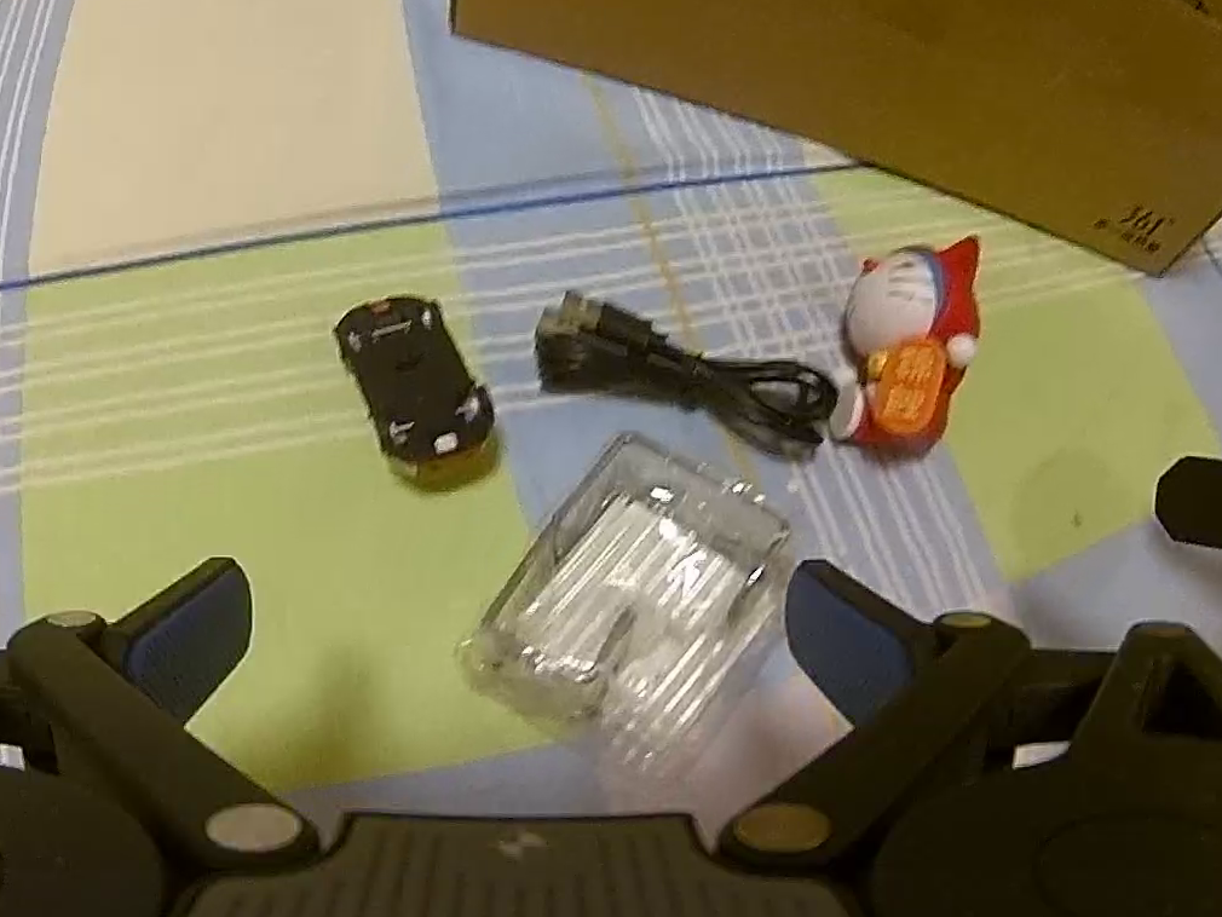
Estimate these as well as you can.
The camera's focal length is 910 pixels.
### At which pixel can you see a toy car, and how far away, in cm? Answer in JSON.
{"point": [414, 390], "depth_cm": 25.6}

